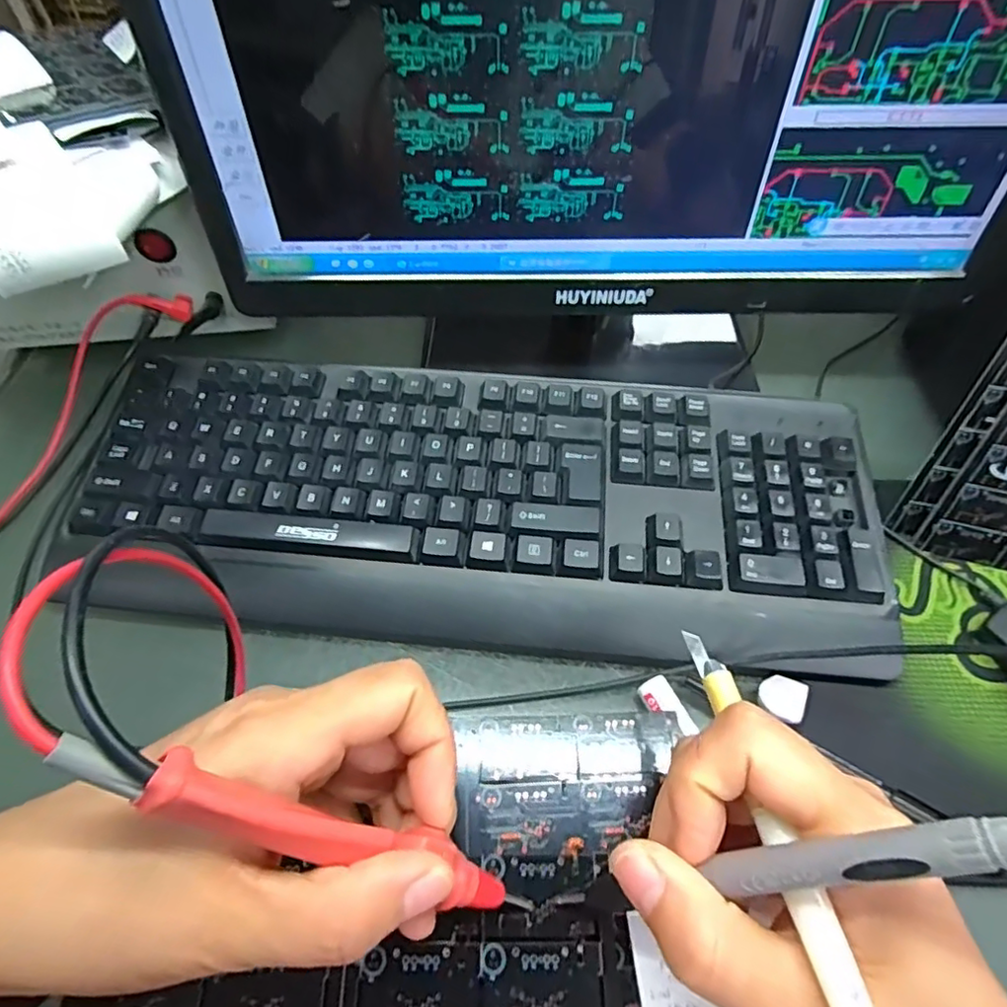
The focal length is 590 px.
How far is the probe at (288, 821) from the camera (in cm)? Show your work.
Opposite edges: (51, 750), (531, 902)
True span ≈ 13.1 cm
Apparent span = √((531 - 51)² + (902 - 750)²) = 503 px
Distance = focal length · true span / apparent span = 590 · 13.1 / 503 = 15.4 cm
